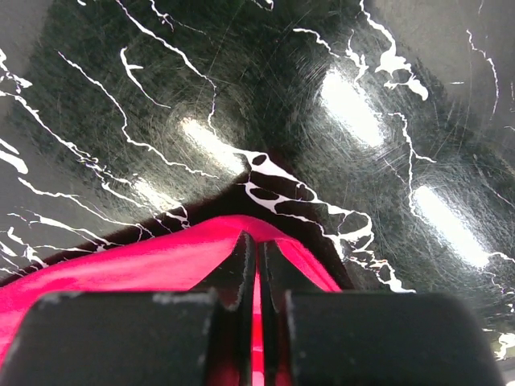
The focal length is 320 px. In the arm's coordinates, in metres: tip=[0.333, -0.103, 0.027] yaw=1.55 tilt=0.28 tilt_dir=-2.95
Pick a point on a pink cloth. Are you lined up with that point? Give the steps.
Pink cloth: pixel (121, 269)
Spot straight below the gripper: (259, 212)
Gap right in the picture ≈ -0.082 m
Gap up in the picture ≈ -0.041 m
Picture right, in the arm's axes = (cos(yaw), sin(yaw)) = (cos(1.55), sin(1.55)) = (0.021, 1.000)
Picture up, in the arm's axes = (-sin(yaw), cos(yaw)) = (-1.000, 0.021)
Move = gap right × picture right + gap up × picture up = -0.082 × (0.021, 1.000) + (-0.041) × (-1.000, 0.021) = (0.039, -0.083) m
New position = tip + move = (0.333, -0.103) + (0.039, -0.083) = (0.372, -0.186) m
Length of the move = √(0.039² + (-0.083)²) = 0.092 m
Lined up (within 0.02 m)? 0.092 ≥ 0.02, so no
